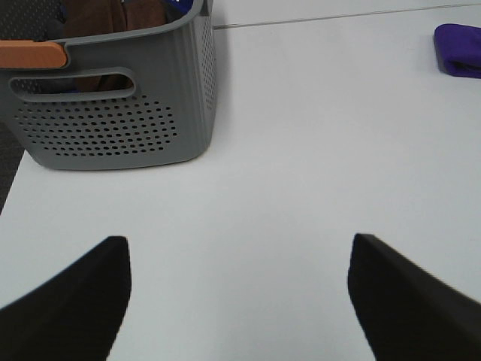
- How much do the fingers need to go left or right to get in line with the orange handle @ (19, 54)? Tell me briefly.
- 19.0 centimeters to the left, more or less.
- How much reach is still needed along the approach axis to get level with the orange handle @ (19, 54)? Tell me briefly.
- Close to 24.3 centimeters.
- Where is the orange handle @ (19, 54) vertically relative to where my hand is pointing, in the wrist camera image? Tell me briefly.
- A correction of 4.6 centimeters up.
